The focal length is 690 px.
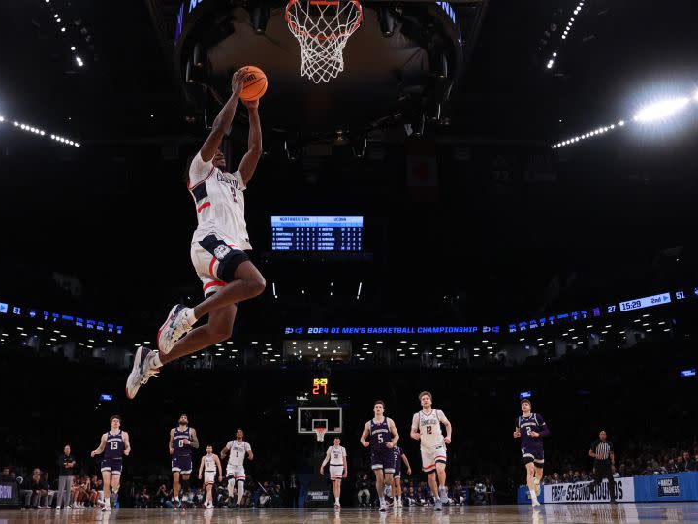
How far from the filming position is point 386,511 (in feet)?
39.8

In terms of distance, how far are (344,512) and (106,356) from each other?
25.1 metres

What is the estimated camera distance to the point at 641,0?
1562 cm

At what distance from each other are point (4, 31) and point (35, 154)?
8.00 m

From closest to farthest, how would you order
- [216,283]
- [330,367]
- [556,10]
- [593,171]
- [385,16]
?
[216,283]
[385,16]
[556,10]
[593,171]
[330,367]

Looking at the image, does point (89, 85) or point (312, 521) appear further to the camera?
point (89, 85)

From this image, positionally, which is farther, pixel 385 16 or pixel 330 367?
pixel 330 367

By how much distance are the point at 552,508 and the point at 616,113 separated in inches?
518

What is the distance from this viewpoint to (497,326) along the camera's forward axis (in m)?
36.2

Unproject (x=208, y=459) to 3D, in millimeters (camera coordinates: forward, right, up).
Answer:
(17468, -3595, -5060)

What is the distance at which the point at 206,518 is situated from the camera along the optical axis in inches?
325

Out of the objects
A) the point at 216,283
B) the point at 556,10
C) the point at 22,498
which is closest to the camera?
the point at 216,283

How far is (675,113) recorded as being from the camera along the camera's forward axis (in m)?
21.0

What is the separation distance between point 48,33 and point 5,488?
1140 cm

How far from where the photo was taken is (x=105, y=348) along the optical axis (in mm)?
34334

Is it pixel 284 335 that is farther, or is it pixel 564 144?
pixel 284 335

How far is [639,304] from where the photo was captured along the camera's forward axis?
3105 cm

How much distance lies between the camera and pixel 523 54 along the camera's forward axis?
17885 millimetres

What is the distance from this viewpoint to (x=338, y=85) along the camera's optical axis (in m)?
14.8

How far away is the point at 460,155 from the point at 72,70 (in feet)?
38.1

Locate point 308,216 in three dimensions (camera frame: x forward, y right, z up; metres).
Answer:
(24.94, -1.47, 1.63)

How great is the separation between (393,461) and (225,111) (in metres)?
9.86

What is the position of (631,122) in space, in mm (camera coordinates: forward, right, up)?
(21462, 8580, 4233)
